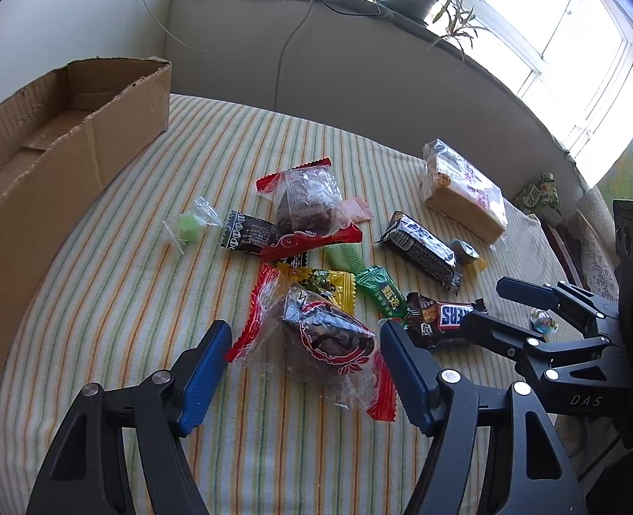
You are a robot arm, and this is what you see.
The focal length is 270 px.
camera to the spot at x=363, y=74 longer than camera to the spot at x=265, y=117? Write 1 for yes and 0 for no.
=> 1
What's the camera depth reading for the spot at x=271, y=329? A rough figure will do.
=> 0.12 m
What's the range from the camera to the spot at x=319, y=481? A rough figure will do.
=> 0.09 m
Less than 0.2 m between the lens and the spot at x=286, y=193? Write 1 for yes and 0 for no.
=> 1
From this vantage point, how far off is the spot at x=475, y=447? A rough figure will do.
=> 0.12 m
I want to know how far the spot at x=254, y=379 is from the camera. A rough figure will do.
=> 0.11 m
